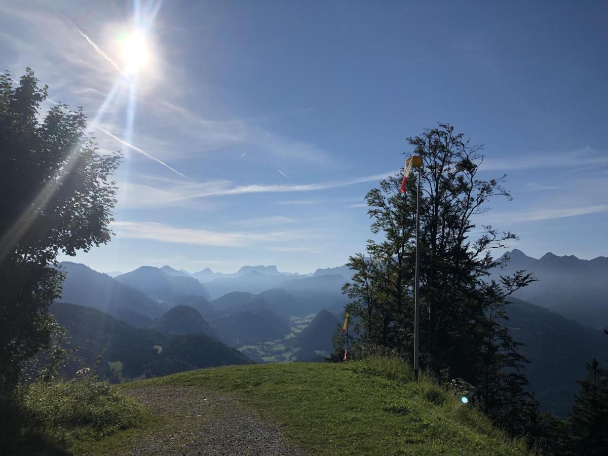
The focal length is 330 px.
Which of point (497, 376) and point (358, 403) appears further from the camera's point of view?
point (497, 376)

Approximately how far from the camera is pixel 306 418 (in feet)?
31.2

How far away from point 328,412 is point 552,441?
92.2ft

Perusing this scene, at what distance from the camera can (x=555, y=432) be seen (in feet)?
125

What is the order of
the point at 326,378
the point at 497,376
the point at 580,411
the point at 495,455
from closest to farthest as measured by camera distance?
1. the point at 495,455
2. the point at 326,378
3. the point at 497,376
4. the point at 580,411

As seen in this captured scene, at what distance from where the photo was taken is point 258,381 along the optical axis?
590 inches

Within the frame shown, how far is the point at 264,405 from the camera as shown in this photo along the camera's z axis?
1126 centimetres

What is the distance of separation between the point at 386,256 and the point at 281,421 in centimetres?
2250

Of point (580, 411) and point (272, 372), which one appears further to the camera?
point (580, 411)

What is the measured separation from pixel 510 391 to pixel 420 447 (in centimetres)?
2898

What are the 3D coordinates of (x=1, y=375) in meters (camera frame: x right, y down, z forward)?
(-8.81, 4.28, 9.46)

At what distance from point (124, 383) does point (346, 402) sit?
12.9 meters

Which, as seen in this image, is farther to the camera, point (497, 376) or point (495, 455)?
point (497, 376)

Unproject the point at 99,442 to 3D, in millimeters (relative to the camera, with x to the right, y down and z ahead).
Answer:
(-4921, 5165, 7824)

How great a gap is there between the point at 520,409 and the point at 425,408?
2499cm

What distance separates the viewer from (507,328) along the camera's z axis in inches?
1054

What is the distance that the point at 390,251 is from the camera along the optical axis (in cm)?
2914

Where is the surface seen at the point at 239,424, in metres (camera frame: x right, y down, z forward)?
(-1.84, 5.65, 9.33)

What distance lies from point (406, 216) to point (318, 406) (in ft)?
65.6

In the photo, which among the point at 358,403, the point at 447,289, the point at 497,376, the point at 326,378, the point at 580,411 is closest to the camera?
the point at 358,403

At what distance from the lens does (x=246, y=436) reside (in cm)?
842

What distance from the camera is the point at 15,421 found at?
25.0 ft

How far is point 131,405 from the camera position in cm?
1061
